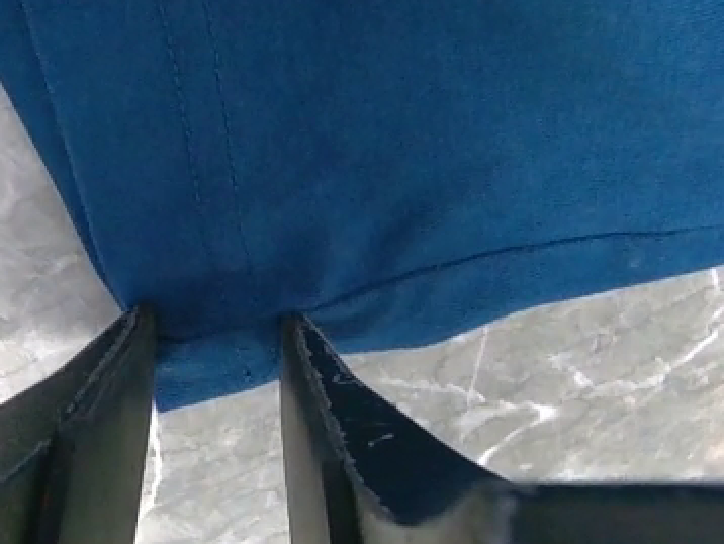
Is the spot at (350, 447) less than 6 cm out from the lens? Yes or no?
No
Please report the distance between the lens and the spot at (332, 411).
Around 9.7 cm
How far is the spot at (423, 255) from me, looking through this camera?
Around 14.9 cm
What's the depth of the spot at (162, 300) in this frame?
Around 14.2 cm
